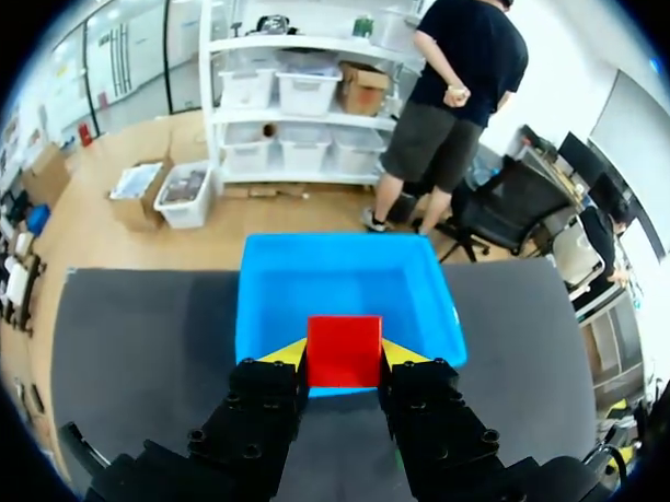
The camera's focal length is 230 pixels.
i need the depth for the box near [345, 276]
Answer in m. 0.312 m
i need the depth for the red cube near [343, 349]
Answer in m. 0.099 m
i need the depth for point [335, 74]
Answer in m. 0.873 m
i need the depth for point [504, 156]
Answer in m. 1.687 m
i need the depth for point [207, 121]
Answer in m. 0.924 m
i need the depth for point [241, 421]
Answer in m. 0.055 m
Which is the more faraway one, point [260, 164] or point [473, 247]? Point [473, 247]
How far does the red cube near [343, 349] sit from the box near [345, 276], in m? 0.214 m
